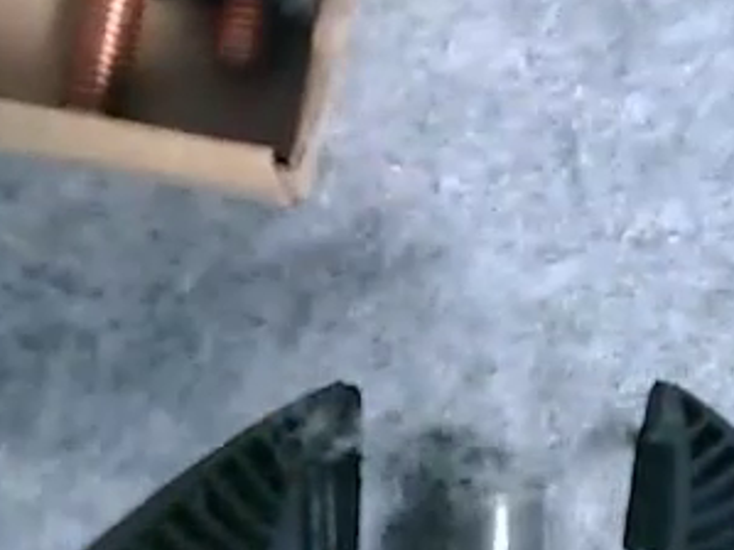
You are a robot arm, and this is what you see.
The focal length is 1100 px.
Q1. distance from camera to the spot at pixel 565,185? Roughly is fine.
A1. Approximately 167 mm.

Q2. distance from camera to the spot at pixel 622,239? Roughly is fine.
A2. Approximately 167 mm.

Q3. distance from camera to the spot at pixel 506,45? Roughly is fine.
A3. Approximately 167 mm.

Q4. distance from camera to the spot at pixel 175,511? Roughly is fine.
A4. Approximately 106 mm.

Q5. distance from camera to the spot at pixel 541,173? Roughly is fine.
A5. Approximately 167 mm.

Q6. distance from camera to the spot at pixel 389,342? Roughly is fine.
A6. Approximately 167 mm.

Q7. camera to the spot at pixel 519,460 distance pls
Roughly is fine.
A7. That's 167 mm.

